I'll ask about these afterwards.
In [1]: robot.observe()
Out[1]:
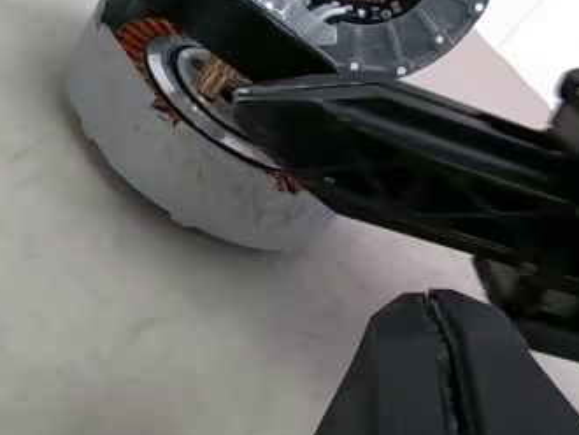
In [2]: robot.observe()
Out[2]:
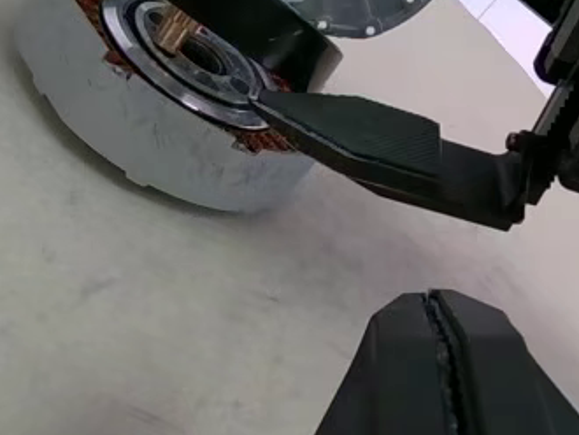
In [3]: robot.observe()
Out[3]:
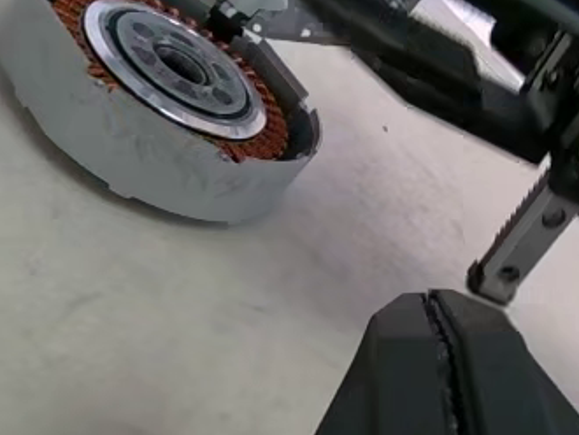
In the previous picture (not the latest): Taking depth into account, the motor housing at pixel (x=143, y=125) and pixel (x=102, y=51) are 1.9cm apart.
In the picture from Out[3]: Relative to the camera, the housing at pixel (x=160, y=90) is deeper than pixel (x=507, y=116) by 2.7cm.
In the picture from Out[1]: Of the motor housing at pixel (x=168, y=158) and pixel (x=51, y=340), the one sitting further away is the motor housing at pixel (x=168, y=158).
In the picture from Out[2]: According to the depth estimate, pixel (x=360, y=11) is 22.7cm from the camera.
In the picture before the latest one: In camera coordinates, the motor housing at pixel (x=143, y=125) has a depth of 17.0cm.
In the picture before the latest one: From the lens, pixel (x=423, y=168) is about 16.2cm away.
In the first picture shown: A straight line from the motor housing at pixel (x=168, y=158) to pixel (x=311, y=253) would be 6.1cm long.
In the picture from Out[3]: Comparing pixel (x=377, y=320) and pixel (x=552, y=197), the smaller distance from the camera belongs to pixel (x=377, y=320).
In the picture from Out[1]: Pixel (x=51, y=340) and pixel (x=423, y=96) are 8.7cm apart.
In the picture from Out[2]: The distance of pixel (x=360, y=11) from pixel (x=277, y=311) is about 10.5cm.
